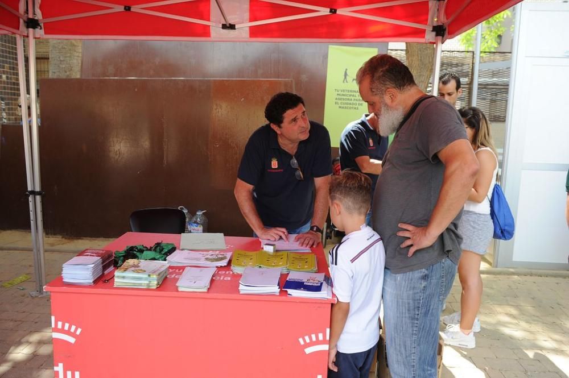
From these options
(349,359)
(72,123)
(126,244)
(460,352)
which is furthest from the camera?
(72,123)

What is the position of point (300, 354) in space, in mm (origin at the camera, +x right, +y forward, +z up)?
(74, 1962, -756)

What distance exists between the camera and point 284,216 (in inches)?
125

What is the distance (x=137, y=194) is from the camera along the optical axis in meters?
5.98

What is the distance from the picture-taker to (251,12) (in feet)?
12.1

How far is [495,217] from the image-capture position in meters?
3.32

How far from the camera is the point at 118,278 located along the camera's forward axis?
1977 mm

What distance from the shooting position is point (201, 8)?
12.1 feet

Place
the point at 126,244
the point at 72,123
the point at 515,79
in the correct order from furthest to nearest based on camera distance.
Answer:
the point at 72,123, the point at 515,79, the point at 126,244

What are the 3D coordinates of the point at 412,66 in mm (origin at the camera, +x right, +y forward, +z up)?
(1576, 5301, 1516)

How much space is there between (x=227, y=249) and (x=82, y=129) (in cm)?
426

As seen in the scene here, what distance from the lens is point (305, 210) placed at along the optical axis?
128 inches

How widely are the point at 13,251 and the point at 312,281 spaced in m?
5.04

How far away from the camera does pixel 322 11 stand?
3.58 metres

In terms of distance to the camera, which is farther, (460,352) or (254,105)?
(254,105)

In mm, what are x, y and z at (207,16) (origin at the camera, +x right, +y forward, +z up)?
(-665, 3705, 1491)

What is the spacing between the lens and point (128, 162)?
5.94 meters

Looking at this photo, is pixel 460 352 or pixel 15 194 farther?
pixel 15 194

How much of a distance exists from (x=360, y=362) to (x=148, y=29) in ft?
10.6

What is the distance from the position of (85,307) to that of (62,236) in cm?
473

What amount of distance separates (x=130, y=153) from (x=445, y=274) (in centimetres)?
498

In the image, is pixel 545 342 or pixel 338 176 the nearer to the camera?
pixel 338 176

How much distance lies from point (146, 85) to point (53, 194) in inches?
80.5
